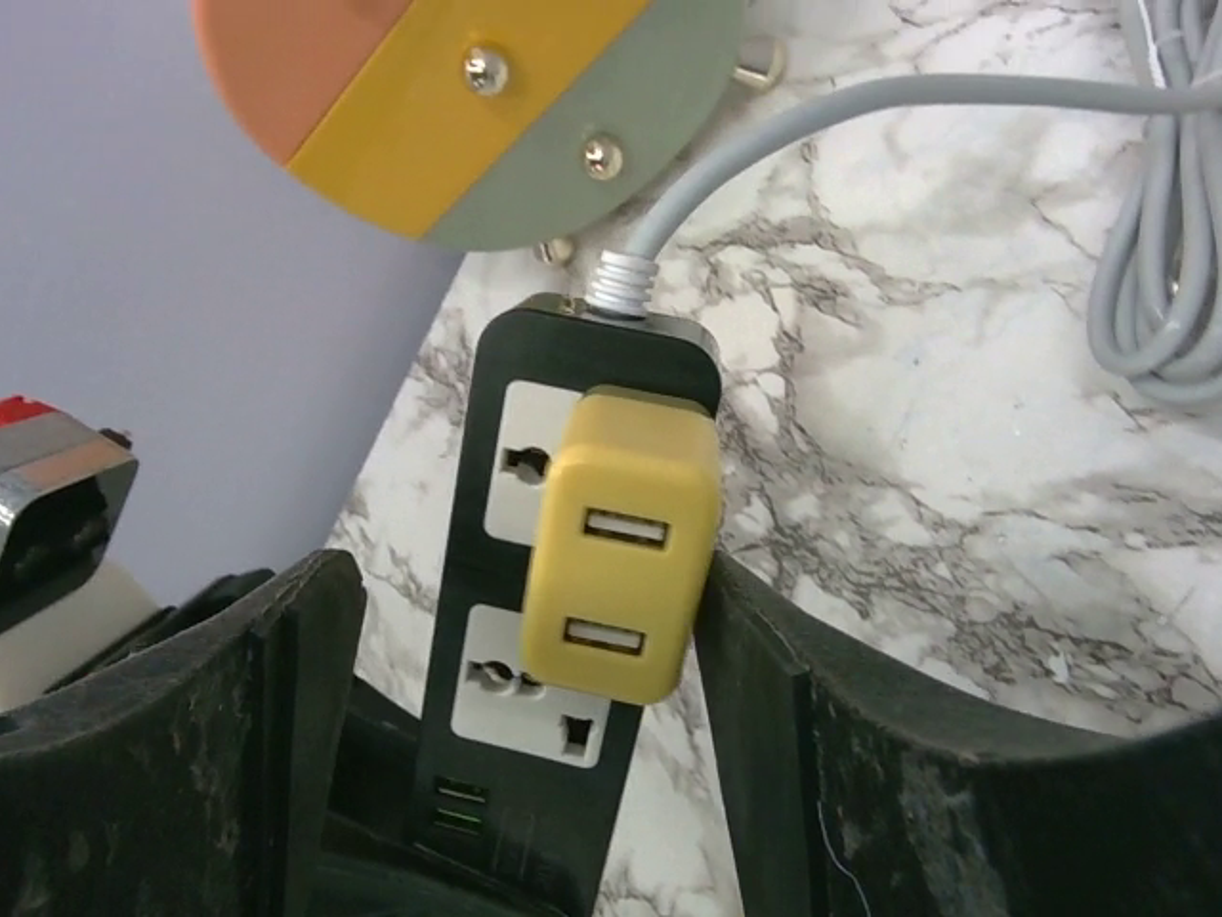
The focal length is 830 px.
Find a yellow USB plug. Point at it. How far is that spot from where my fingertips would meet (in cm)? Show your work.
Where the fingertips would meet: pixel (521, 568), depth ≈ 14.9 cm
Yellow USB plug: pixel (632, 476), depth ≈ 12.4 cm
Ahead = object depth - fingertip depth = 12.4 - 14.9 = -2.5 cm
Right of the fingertips ≈ 1.7 cm
Down from the fingertips ≈ -1.7 cm
Straight-line distance = sqrt(ahead^2 + right^2 + down^2) = sqrt((-2.5)^2 + 1.7^2 + (-1.7)^2) = 3.5 cm
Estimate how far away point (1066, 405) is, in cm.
28.5
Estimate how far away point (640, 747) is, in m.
0.38
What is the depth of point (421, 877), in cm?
18.8
